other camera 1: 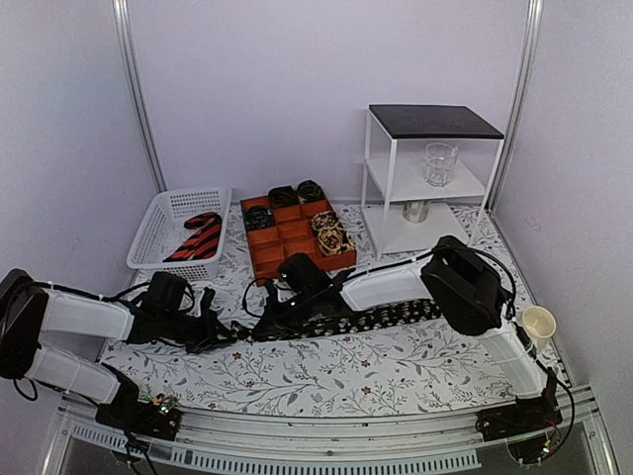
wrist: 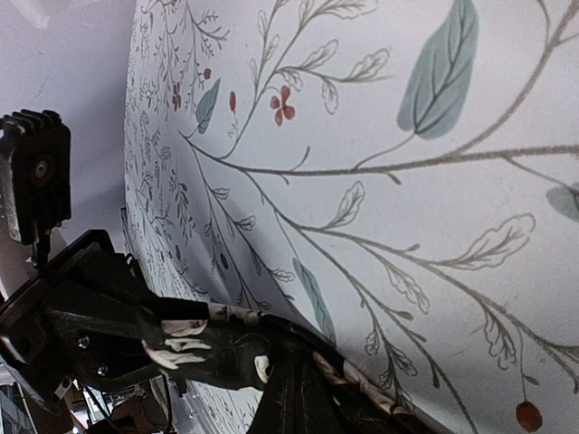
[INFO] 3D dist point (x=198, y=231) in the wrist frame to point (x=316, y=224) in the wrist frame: 9.7 cm
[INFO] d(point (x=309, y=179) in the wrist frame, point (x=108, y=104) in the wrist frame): 41.8 cm
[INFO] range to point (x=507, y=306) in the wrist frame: 4.5 cm
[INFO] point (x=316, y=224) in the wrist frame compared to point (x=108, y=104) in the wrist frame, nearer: point (x=316, y=224) in the wrist frame
